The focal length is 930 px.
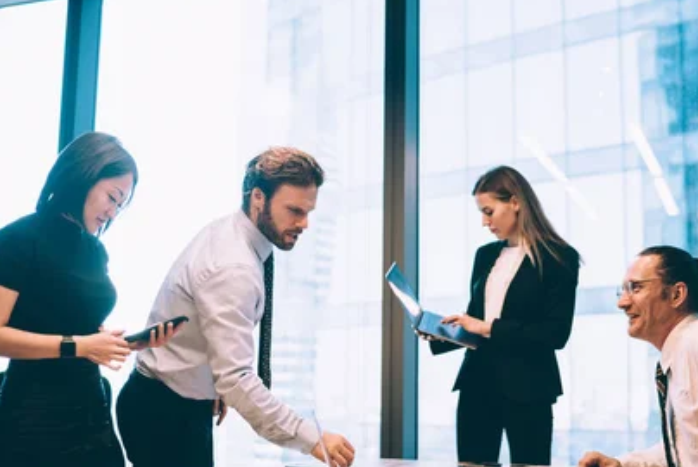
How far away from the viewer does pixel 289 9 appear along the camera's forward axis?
421cm

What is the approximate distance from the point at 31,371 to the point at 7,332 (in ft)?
0.36

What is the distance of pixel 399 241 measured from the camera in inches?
143

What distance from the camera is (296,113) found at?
13.4 ft

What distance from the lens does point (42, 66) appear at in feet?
15.5

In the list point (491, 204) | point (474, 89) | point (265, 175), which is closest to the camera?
point (265, 175)

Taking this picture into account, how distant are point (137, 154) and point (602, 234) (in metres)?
2.24

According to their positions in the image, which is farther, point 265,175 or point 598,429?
point 598,429

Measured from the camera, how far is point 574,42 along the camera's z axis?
3607 mm

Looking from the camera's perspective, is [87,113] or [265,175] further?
[87,113]

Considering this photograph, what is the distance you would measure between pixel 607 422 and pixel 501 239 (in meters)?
0.76

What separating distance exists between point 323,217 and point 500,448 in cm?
131

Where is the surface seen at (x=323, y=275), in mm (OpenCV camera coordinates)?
(-105, 178, 3900)

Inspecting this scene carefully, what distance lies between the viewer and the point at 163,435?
87.8 inches

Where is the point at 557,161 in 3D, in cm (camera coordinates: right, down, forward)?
(80, -28, 354)

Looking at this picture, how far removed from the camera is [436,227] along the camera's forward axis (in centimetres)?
374

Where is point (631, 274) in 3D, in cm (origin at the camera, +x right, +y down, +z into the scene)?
(71, 10, 232)

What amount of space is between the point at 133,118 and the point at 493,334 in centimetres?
231

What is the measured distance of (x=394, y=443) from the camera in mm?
3527

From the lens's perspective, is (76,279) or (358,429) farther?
(358,429)

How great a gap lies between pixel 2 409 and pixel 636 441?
211 cm

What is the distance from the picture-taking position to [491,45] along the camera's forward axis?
3737mm

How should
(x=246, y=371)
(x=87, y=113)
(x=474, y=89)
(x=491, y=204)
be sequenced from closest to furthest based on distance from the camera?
(x=246, y=371), (x=491, y=204), (x=474, y=89), (x=87, y=113)
